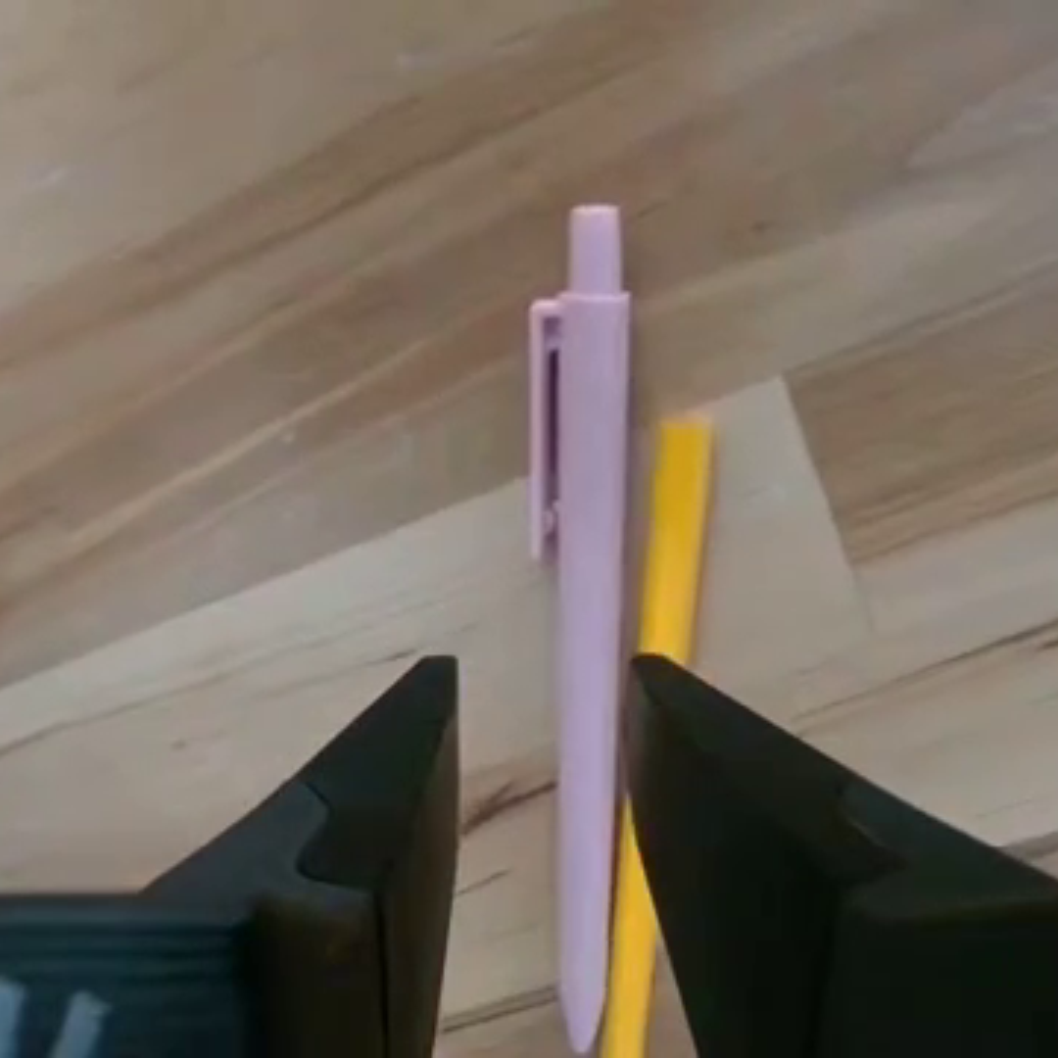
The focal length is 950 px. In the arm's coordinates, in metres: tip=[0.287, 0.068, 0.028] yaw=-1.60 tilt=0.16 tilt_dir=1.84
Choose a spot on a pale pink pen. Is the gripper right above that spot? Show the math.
Pale pink pen: at (589, 592)
Where the gripper would land: (566, 559)
Gap right in the image ≈ 0.004 m
Gap up in the image ≈ -0.006 m
Image right, in the arm's axes = (cos(yaw), sin(yaw)) = (cos(-1.60), sin(-1.60)) = (-0.029, -1.000)
Image up, in the arm's axes = (-sin(yaw), cos(yaw)) = (1.000, -0.029)
Move = gap right · image right + gap up · image up = 0.004 · (-0.029, -1.000) + (-0.006) · (1.000, -0.029) = (-0.006, -0.004) m
New position = tip + move = (0.287, 0.068) + (-0.006, -0.004) = (0.281, 0.064) m
Distance to move = √((-0.006)² + (-0.004)²) = 0.007 m
Lined up (within 0.02 m)? 0.007 < 0.02, so yes
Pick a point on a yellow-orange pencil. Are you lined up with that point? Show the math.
Yellow-orange pencil: at (674, 553)
Where the gripper would land: (566, 559)
Gap right in the image ≈ 0.016 m
Gap up in the image ≈ 0.001 m
Image right, in the arm's axes = (cos(yaw), sin(yaw)) = (cos(-1.60), sin(-1.60)) = (-0.029, -1.000)
Image up, in the arm's axes = (-sin(yaw), cos(yaw)) = (1.000, -0.029)
Move = gap right · image right + gap up · image up = 0.016 · (-0.029, -1.000) + 0.001 · (1.000, -0.029) = (0.001, -0.016) m
New position = tip + move = (0.287, 0.068) + (0.001, -0.016) = (0.288, 0.052) m
Distance to move = √(0.001² + (-0.016)²) = 0.016 m
Lined up (within 0.02 m)? 0.016 < 0.02, so yes
